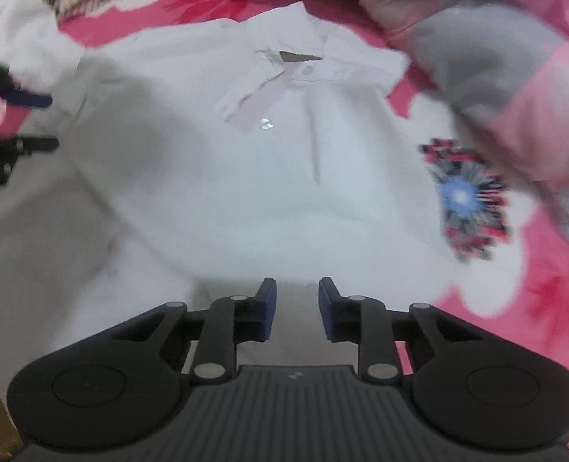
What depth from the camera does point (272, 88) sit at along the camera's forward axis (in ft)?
0.822

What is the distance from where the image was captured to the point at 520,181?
24.5cm

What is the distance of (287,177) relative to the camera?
0.223m

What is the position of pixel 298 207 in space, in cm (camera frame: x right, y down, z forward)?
(1.1, -1.8, 22.0)

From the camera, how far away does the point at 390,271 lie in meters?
0.216

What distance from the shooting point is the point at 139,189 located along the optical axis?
22.4 cm

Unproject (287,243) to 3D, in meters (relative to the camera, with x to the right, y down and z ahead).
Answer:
(0.002, 0.009, 0.213)

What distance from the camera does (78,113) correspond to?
244 millimetres

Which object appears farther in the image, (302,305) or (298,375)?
(302,305)

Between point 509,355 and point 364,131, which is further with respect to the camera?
point 364,131

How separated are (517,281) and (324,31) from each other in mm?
329

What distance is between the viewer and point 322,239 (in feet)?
0.708

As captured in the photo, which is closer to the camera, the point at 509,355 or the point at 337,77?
the point at 509,355

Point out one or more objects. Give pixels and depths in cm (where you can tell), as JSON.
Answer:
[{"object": "pink floral bedsheet", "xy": [547, 309]}, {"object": "grey-pink blanket", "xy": [507, 73], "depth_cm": 17.3}, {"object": "white collared shirt", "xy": [232, 179], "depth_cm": 22.4}]

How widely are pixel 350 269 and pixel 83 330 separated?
225 millimetres

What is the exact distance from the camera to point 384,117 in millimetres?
242

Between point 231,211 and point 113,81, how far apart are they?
213mm

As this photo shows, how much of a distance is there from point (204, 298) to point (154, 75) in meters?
0.229
